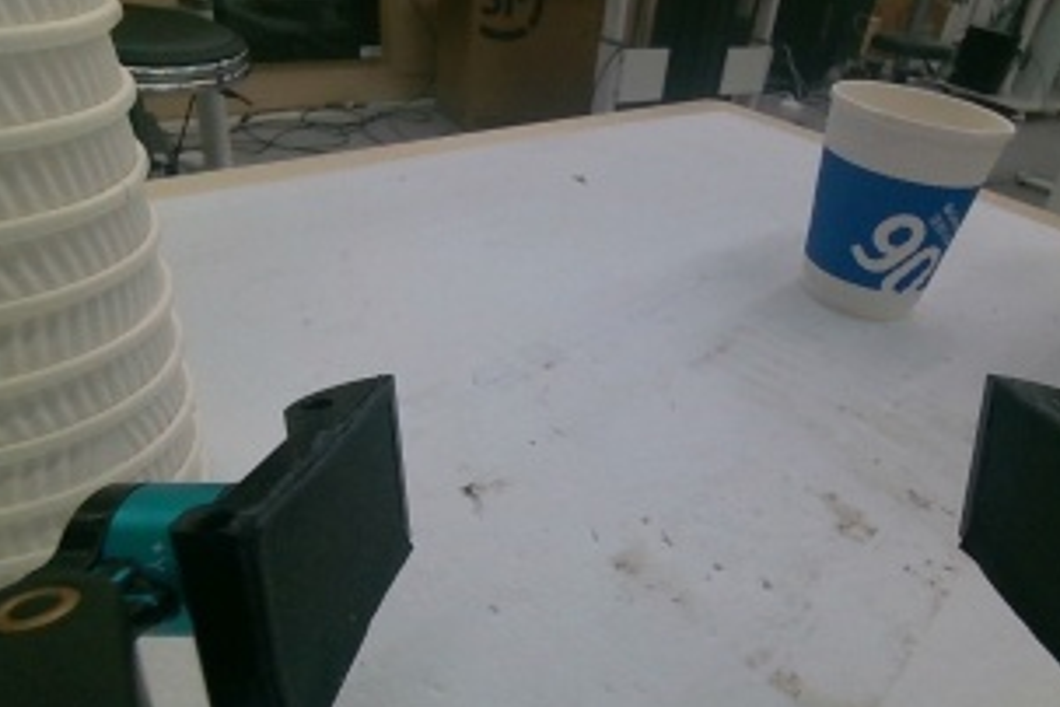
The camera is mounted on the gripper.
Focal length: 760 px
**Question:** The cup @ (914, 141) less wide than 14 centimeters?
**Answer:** Yes

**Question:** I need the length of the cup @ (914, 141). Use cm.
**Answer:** My estimate is 11.0 centimeters.

